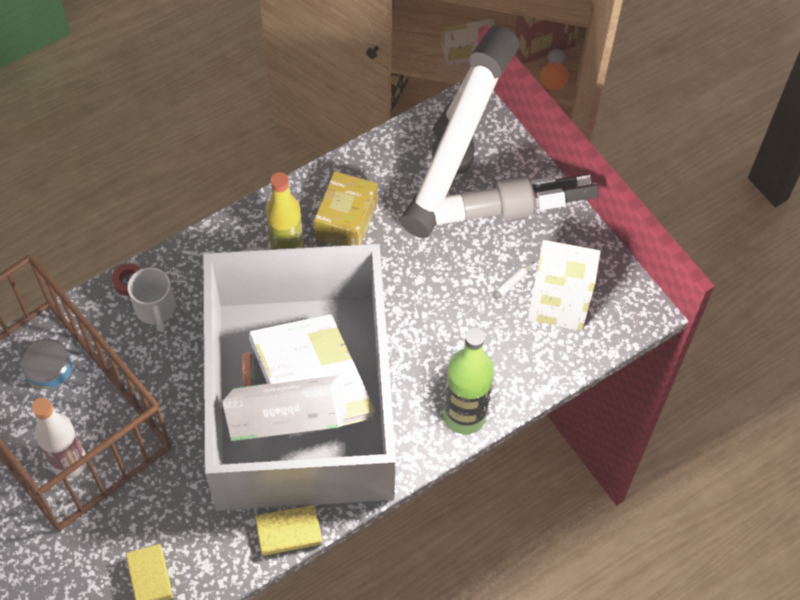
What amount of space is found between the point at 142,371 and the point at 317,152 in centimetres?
145.6

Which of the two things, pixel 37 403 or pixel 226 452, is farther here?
pixel 226 452

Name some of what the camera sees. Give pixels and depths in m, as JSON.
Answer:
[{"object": "can", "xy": [46, 363], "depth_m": 2.510}, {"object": "box", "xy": [346, 210], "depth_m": 2.627}]

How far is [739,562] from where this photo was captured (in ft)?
11.026

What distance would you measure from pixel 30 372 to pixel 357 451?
58.3 cm

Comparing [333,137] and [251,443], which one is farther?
[333,137]

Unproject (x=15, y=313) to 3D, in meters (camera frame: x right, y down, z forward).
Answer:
(-0.969, 0.034, 3.645)

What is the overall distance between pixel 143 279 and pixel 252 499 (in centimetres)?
46.5

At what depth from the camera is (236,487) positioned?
2.336 metres

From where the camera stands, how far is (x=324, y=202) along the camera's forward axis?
8.645 feet

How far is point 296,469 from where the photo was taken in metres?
2.286

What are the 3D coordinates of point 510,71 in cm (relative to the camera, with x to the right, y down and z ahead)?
(20.9, -43.1, 273.0)

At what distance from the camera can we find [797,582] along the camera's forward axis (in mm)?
3340

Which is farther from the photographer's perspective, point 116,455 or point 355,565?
point 355,565

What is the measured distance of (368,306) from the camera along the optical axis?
2.608 m

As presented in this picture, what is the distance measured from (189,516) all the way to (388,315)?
1.658 feet

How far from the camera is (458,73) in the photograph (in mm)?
3625

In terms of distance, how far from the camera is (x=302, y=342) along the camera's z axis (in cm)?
246.2
